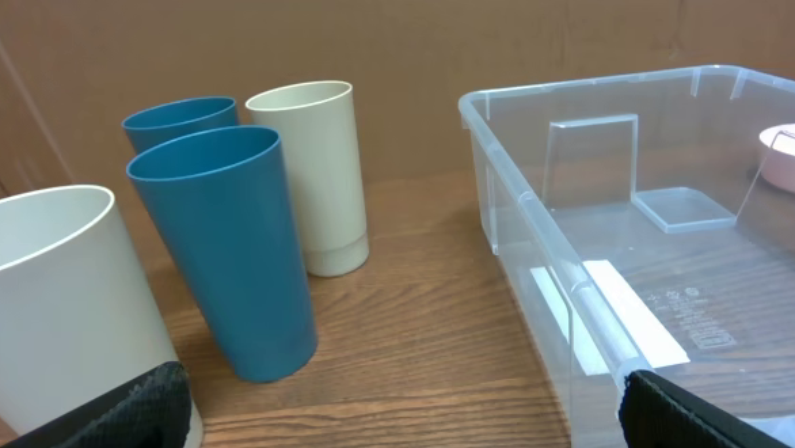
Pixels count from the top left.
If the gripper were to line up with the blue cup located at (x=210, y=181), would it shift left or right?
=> Hmm, left.
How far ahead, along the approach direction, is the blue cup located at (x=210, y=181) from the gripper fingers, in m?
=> Roughly 0.149 m.
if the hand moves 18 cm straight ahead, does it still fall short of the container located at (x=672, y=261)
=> Yes
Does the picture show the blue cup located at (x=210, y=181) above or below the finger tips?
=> The blue cup located at (x=210, y=181) appears above the finger tips in the picture.
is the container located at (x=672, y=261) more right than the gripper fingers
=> Yes
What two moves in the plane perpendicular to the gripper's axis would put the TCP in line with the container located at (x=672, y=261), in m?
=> It's 0.230 m right and 0.122 m down.
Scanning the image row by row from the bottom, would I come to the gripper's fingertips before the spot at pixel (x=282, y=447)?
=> No.
